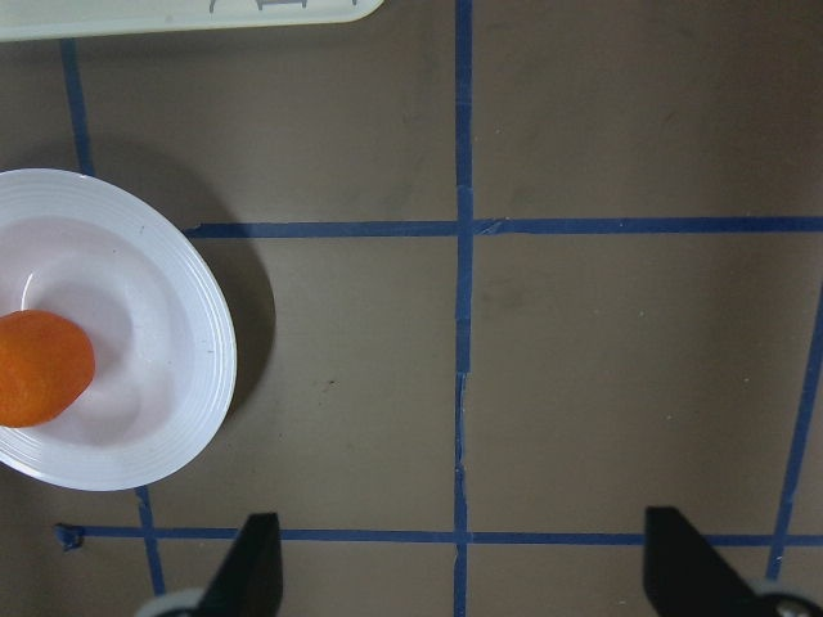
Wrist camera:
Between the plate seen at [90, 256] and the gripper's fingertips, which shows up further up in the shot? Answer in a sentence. The plate seen at [90, 256] is further up in the shot.
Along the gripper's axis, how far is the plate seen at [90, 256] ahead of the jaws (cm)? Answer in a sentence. Measured along the approach axis, the fingertips are short of the plate seen at [90, 256] by 24.2 cm.
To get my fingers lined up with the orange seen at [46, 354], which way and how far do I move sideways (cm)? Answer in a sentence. To line the gripper up with the orange seen at [46, 354], it needs to move 24.5 cm left.
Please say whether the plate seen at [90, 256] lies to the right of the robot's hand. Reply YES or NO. NO.
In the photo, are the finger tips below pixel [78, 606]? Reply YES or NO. NO.
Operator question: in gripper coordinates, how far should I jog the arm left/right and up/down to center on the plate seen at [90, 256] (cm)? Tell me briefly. Move 22.8 cm left and 7.1 cm up.
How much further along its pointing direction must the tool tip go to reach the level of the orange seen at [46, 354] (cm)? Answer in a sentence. The orange seen at [46, 354] lies ahead of the gripper tips, along the gripper axis, by 21.8 cm.
